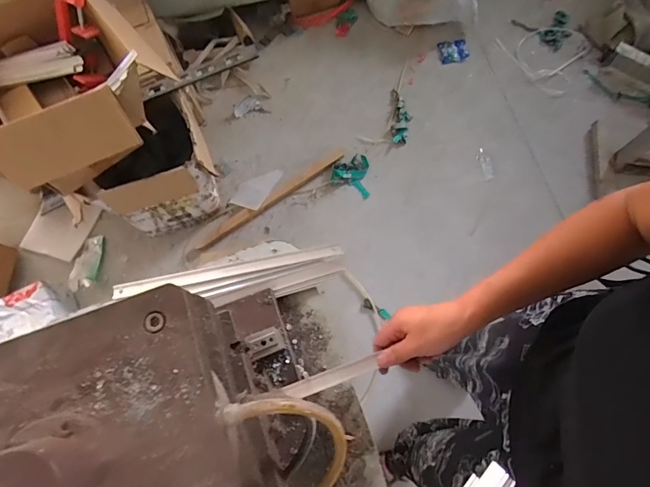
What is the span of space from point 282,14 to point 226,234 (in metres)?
1.014

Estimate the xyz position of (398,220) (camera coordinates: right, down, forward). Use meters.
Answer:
(0.286, -0.091, 1.537)

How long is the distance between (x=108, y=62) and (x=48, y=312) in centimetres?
81.6

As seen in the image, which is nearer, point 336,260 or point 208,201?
point 336,260

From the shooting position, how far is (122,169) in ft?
4.962

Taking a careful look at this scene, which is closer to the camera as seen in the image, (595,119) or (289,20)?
(595,119)

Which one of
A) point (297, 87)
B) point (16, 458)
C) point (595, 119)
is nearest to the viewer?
point (16, 458)

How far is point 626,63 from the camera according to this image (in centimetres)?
146.0

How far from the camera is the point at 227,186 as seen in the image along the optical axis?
1633 mm

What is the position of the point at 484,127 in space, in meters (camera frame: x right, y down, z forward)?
(0.664, -0.485, 1.628)

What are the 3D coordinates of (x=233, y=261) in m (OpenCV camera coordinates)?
(-0.136, 0.026, 0.611)

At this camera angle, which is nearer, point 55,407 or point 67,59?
point 55,407

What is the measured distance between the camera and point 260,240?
1.565 metres

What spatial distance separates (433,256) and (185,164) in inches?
36.74

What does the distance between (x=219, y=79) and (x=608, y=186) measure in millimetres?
1613

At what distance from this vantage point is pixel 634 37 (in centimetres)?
153.3

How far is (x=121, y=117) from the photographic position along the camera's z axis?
98.1 cm

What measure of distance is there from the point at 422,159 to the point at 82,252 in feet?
4.490

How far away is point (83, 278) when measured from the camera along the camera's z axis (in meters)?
1.514

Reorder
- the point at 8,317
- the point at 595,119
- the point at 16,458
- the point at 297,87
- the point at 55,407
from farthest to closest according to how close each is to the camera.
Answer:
the point at 297,87
the point at 595,119
the point at 8,317
the point at 55,407
the point at 16,458

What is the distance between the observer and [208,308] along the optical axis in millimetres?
379

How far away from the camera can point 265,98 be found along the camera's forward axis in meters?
1.736

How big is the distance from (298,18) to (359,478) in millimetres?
1905
